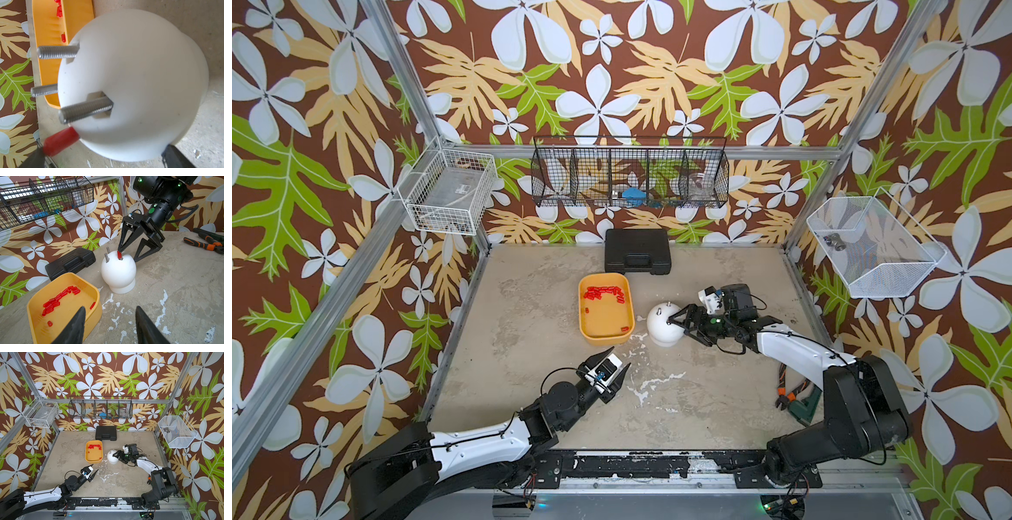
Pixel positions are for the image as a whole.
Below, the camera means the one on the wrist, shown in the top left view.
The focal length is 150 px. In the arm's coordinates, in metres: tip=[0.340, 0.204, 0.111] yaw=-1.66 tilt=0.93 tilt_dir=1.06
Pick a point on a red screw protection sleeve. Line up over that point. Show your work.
Red screw protection sleeve: at (60, 140)
Spot straight below the gripper: (105, 155)
Gap right in the image ≈ -0.021 m
Gap up in the image ≈ 0.008 m
Image right, in the arm's axes = (cos(yaw), sin(yaw)) = (cos(-1.66), sin(-1.66)) = (-0.089, -0.996)
Image up, in the arm's axes = (-sin(yaw), cos(yaw)) = (0.996, -0.089)
Move = gap right × image right + gap up × image up = -0.021 × (-0.089, -0.996) + 0.008 × (0.996, -0.089) = (0.010, 0.020) m
Goal = tip + move = (0.340, 0.204) + (0.010, 0.020) = (0.350, 0.224) m
Distance to move = √(0.010² + 0.020²) = 0.022 m
Already lined up (within 0.02 m)? 0.022 ≥ 0.02, so no
